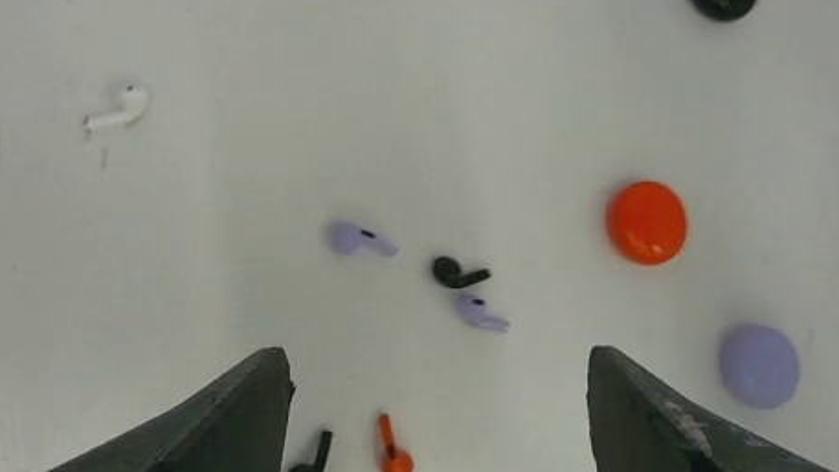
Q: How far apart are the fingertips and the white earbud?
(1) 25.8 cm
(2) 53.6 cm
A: 1
